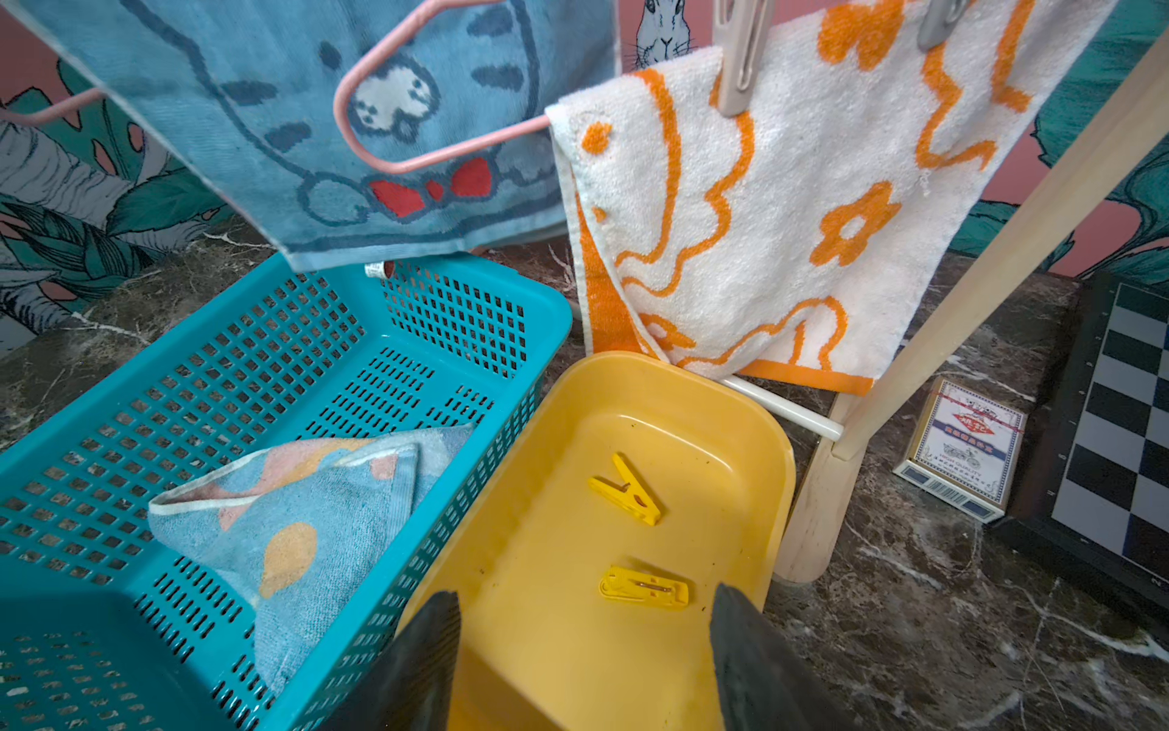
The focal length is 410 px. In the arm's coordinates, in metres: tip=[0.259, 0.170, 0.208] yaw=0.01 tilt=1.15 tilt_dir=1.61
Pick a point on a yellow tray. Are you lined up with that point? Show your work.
Yellow tray: pixel (570, 658)
Spot straight below the gripper: (602, 687)
Error right in the picture ≈ -0.019 m
Error up in the picture ≈ 0.013 m
Picture right, in the arm's axes = (cos(yaw), sin(yaw)) = (cos(0.01), sin(0.01)) = (1.000, 0.010)
Picture up, in the arm's axes = (-sin(yaw), cos(yaw)) = (-0.010, 1.000)
Move = error right × picture right + error up × picture up = -0.019 × (1.000, 0.010) + 0.013 × (-0.010, 1.000) = (-0.019, 0.013) m
New position = tip + move = (0.259, 0.170) + (-0.019, 0.013) = (0.240, 0.183) m
Length of the move = √((-0.019)² + 0.013²) = 0.023 m
Lined up (within 0.02 m)? 0.023 ≥ 0.02, so no
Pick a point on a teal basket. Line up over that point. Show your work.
Teal basket: pixel (330, 354)
Spot straight below the gripper: (602, 687)
Error right in the picture ≈ -0.246 m
Error up in the picture ≈ 0.232 m
Picture right, in the arm's axes = (cos(yaw), sin(yaw)) = (cos(0.01), sin(0.01)) = (1.000, 0.010)
Picture up, in the arm's axes = (-sin(yaw), cos(yaw)) = (-0.010, 1.000)
Move = error right × picture right + error up × picture up = -0.246 × (1.000, 0.010) + 0.232 × (-0.010, 1.000) = (-0.248, 0.230) m
New position = tip + move = (0.259, 0.170) + (-0.248, 0.230) = (0.011, 0.400) m
Length of the move = √((-0.248)² + 0.230²) = 0.338 m
Lined up before moving (within 0.02 m)? 0.338 ≥ 0.02, so no
